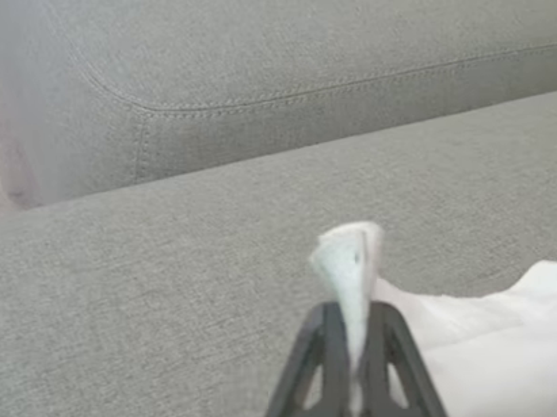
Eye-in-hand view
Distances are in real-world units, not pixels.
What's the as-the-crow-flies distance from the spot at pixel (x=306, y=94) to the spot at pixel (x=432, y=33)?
Roughly 14.1 centimetres.
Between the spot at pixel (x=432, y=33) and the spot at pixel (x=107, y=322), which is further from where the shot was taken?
The spot at pixel (x=432, y=33).
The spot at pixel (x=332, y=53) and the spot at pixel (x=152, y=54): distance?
Roughly 14.0 centimetres.
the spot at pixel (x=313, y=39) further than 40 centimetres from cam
Yes.
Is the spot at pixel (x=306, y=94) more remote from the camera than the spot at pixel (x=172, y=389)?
Yes.
